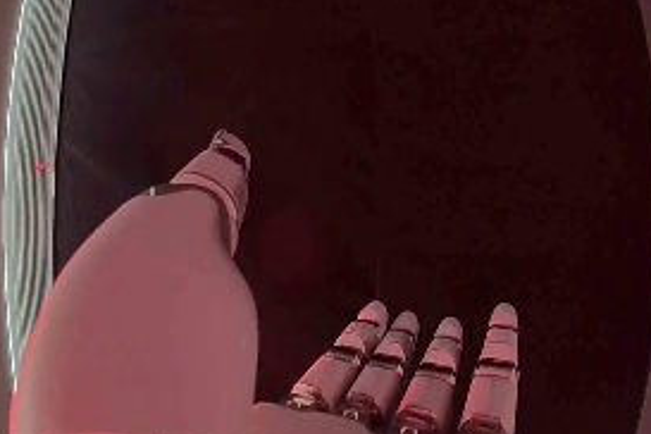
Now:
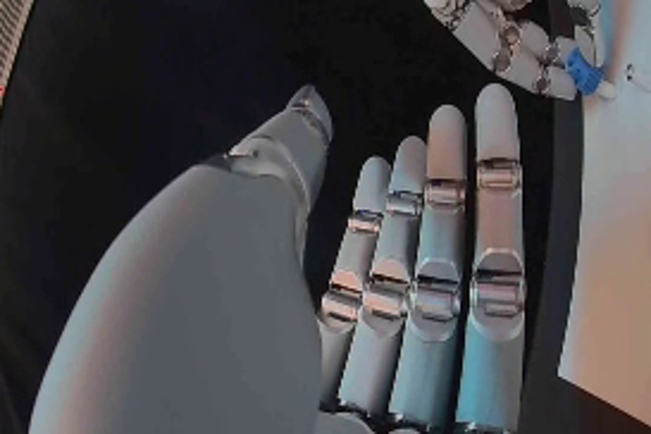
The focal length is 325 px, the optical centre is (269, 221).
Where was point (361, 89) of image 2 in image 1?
[421, 64]
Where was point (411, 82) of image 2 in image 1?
[471, 42]
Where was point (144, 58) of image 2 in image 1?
[187, 94]
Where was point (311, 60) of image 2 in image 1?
[360, 48]
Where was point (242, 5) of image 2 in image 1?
[275, 10]
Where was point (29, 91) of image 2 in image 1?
[80, 158]
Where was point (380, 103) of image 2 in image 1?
[444, 75]
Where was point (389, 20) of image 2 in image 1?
out of view
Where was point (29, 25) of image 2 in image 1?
[64, 93]
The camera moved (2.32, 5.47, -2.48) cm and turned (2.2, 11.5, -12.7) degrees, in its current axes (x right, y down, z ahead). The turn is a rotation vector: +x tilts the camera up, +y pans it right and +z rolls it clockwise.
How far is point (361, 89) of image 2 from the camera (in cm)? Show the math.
Match in image 1: (421, 64)
Lens distortion: too large to triangulate
Depth by eye ≈ 58.5 cm
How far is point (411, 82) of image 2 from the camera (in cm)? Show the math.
Match in image 1: (471, 42)
Lens distortion: too large to triangulate
Depth by eye ≈ 55.6 cm
